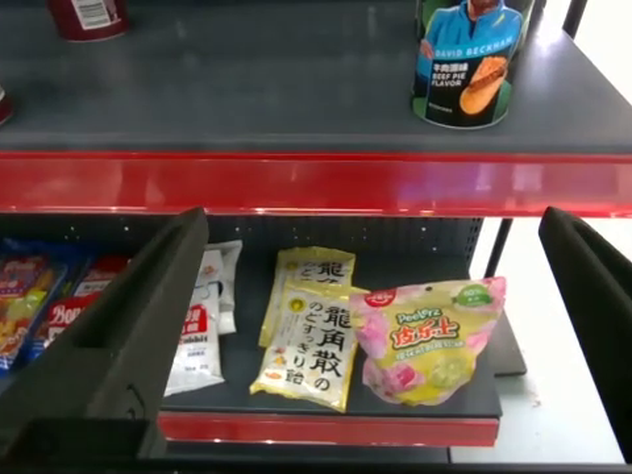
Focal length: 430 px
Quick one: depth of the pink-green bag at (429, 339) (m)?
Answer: 0.508
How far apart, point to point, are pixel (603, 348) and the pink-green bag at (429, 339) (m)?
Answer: 0.435
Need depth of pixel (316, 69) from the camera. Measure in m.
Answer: 0.350
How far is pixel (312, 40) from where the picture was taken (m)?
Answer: 0.399
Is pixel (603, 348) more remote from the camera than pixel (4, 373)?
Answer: No
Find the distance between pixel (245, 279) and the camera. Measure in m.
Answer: 0.739
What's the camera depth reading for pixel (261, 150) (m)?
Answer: 0.268
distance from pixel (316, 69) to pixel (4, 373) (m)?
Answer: 0.622
